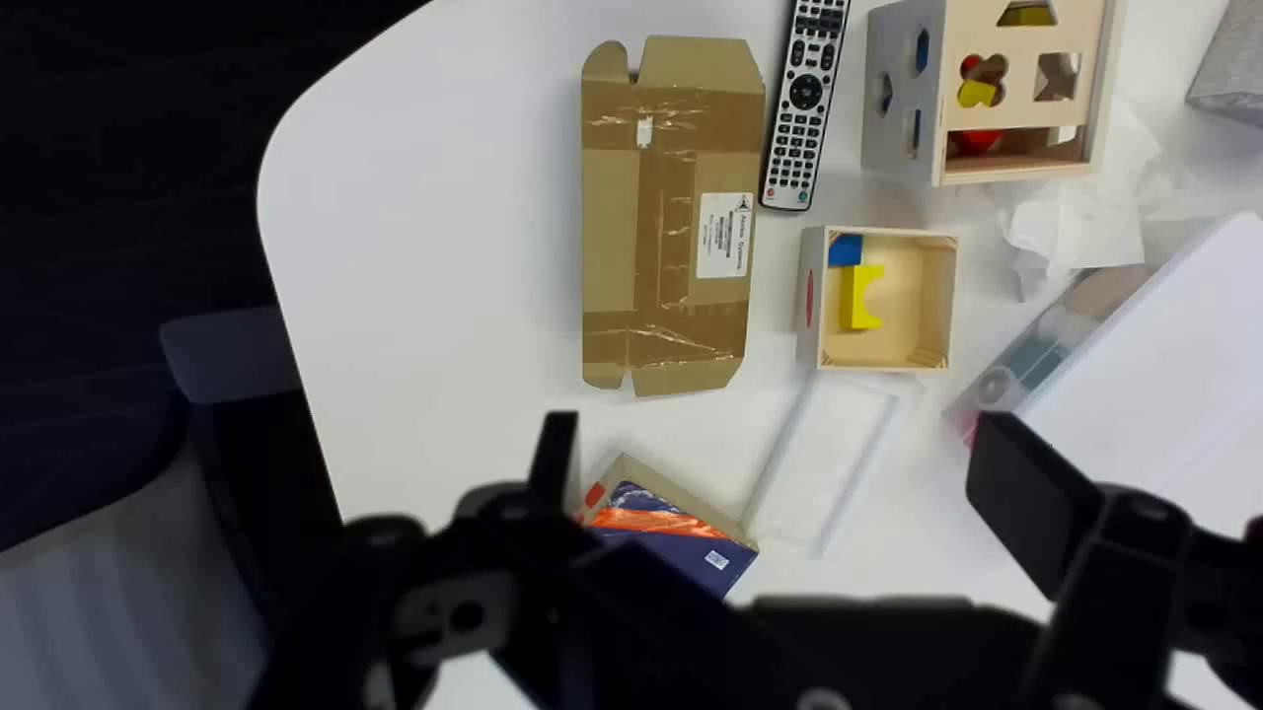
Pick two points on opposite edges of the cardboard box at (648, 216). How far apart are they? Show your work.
Real size ≈ 15.6 cm
Endpoints: (582, 216), (754, 216)
Size in pixels = 754 - 582 = 172 px
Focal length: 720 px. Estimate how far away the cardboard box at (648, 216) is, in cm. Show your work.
Distance = focal length * real size / size in pixels = 720 * 15.6 / 172 = 65.3 cm
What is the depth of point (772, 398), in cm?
76.7
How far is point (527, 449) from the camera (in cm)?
76.0
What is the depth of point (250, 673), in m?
1.07
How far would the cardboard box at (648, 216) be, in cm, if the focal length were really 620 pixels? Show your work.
Distance = focal length * real size / size in pixels = 620 * 15.6 / 172 = 56.2 cm
